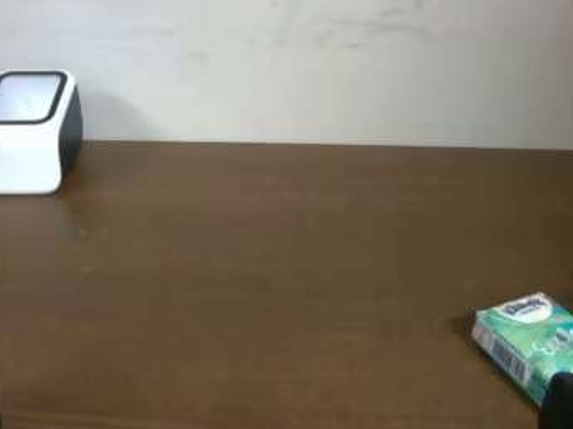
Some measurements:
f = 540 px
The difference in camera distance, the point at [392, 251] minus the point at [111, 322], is 89 mm.
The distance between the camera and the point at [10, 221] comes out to 463 mm.
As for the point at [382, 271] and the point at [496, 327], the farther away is the point at [382, 271].
